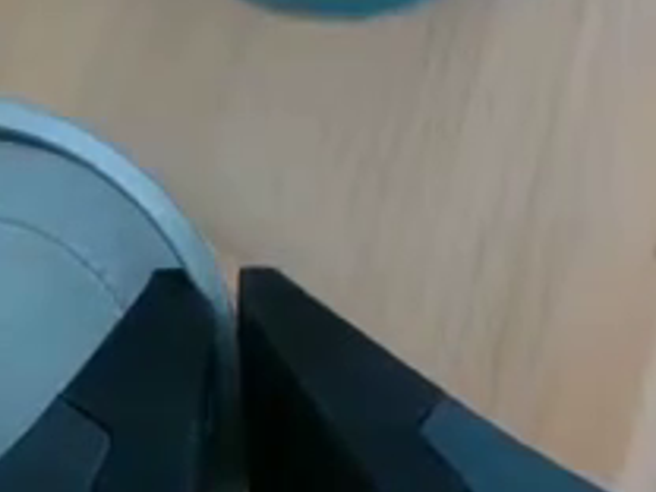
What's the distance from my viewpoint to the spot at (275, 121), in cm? That's 17.0 cm.
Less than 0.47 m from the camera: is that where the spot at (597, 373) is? Yes.
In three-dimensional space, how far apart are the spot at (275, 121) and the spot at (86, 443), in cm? Just about 10.8 cm.
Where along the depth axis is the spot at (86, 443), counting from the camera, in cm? Roughly 6.8 cm from the viewpoint.
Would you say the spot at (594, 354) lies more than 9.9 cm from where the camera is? Yes.
